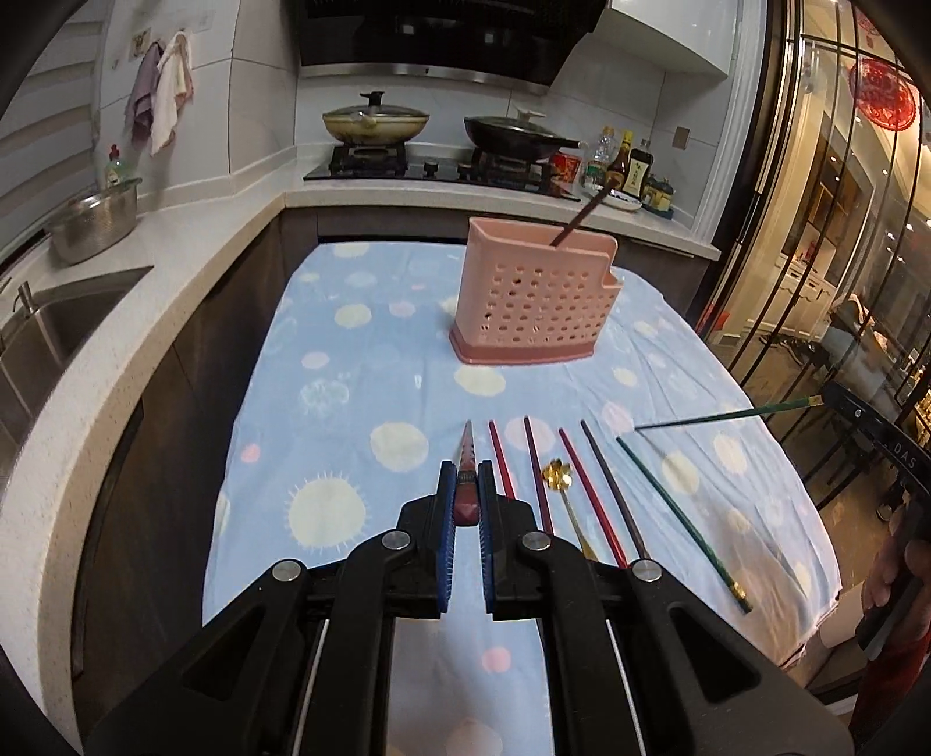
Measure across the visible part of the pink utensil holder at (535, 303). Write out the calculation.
Actual span: about 16.2 cm
Edge pixels: (527, 364), (549, 225)
Apparent span = sqrt((549 - 527)^2 + (364 - 225)^2) = 141 px
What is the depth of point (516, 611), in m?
0.062
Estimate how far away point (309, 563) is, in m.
0.211
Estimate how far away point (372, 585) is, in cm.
5.9
